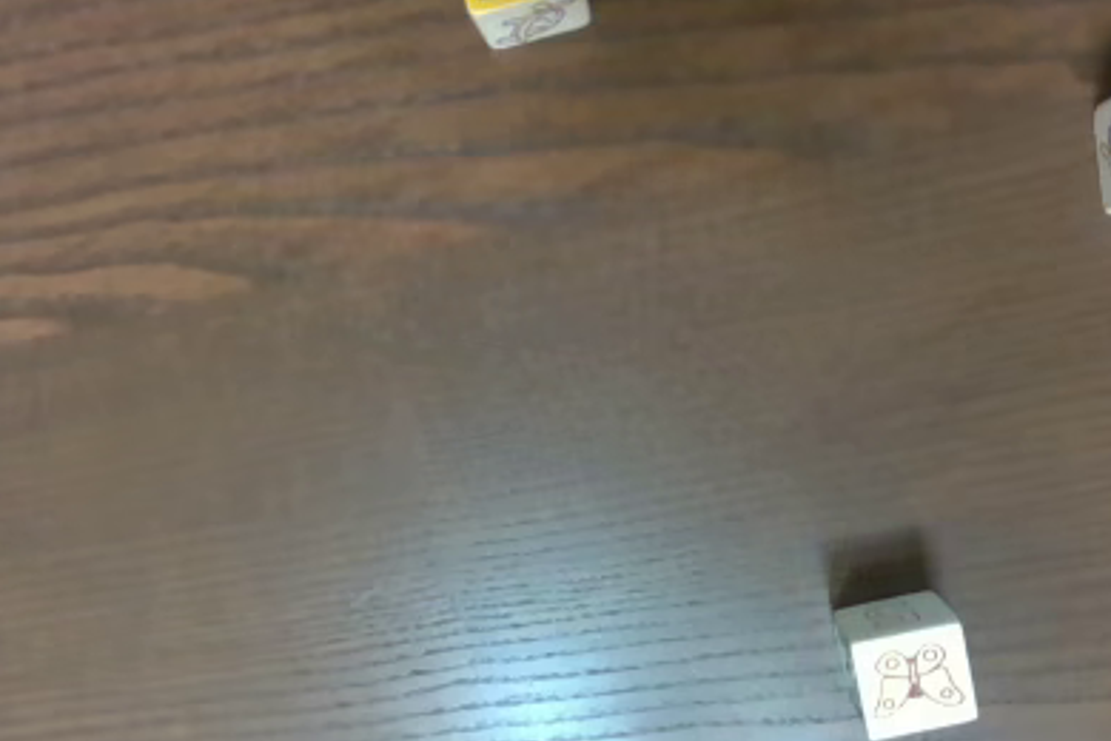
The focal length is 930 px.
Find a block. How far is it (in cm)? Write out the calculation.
Position in the image: (901, 631)
Endpoints: (893, 601), (922, 732)
Apparent size = √((922 − 893)² + (732 − 601)²) = 134 px
True size ≈ 3.6 cm
Depth = focal length × true size ÷ apparent size = 930 × 3.6 ÷ 134 = 25.0 cm
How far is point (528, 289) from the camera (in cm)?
27.0
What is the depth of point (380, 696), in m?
0.294
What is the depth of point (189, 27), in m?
0.264
